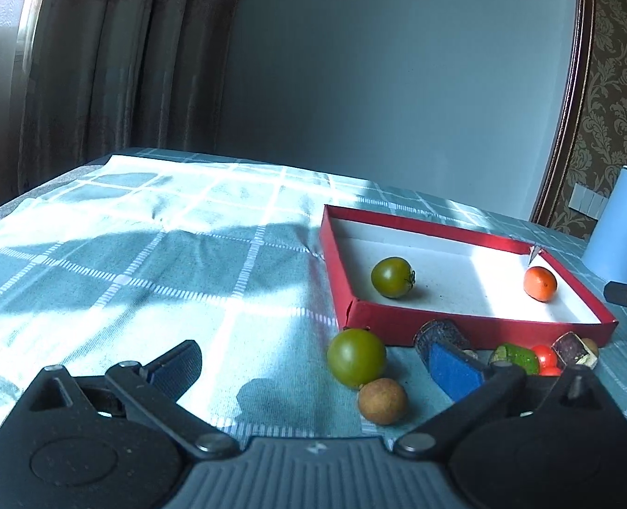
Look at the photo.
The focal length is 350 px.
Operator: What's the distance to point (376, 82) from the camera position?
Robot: 1078 millimeters
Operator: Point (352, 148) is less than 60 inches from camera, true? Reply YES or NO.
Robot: YES
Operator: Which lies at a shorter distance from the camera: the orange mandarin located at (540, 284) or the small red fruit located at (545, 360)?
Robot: the small red fruit
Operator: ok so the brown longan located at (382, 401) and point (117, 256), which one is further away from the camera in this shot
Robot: point (117, 256)
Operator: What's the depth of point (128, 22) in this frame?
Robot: 605 millimeters
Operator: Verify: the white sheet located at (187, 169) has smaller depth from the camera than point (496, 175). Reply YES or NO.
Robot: YES
